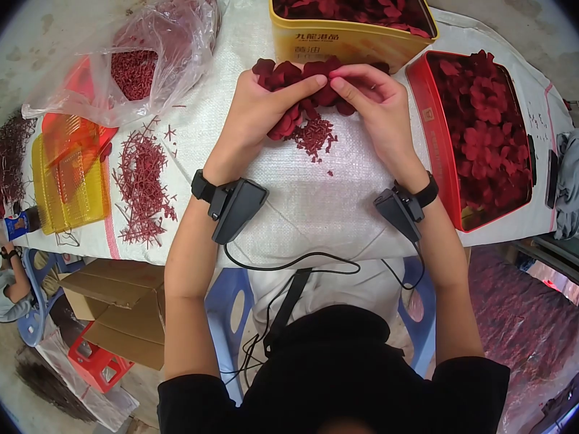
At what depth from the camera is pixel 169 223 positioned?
0.302m

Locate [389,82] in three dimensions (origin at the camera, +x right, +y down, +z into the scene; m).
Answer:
(0.107, -0.143, 0.188)

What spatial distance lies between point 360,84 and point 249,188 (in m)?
0.181

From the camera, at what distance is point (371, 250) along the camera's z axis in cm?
30.7

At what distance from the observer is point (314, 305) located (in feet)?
1.385

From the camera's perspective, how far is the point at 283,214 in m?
0.300

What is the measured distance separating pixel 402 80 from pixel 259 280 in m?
0.441

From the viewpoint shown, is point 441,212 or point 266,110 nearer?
point 266,110

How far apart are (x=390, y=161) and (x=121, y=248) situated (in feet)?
1.420

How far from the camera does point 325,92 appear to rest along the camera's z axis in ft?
0.670

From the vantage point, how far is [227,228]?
8.48 inches

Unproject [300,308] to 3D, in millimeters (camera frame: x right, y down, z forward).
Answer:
(23, 183, 421)

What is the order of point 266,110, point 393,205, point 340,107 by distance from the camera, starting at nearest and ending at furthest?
point 266,110
point 393,205
point 340,107

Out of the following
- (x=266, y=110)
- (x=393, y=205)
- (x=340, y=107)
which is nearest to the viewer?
(x=266, y=110)

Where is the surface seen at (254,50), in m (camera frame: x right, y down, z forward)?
(-0.049, -0.235, 0.248)

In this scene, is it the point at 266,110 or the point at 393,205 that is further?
the point at 393,205

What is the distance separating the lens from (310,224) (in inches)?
11.91

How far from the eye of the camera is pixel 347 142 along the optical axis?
0.279m

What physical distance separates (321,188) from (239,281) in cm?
32.0

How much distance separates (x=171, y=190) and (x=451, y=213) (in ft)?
1.314

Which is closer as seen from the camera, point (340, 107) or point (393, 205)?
point (393, 205)

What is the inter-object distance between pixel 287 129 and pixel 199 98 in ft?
0.495

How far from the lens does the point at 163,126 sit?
0.891 ft
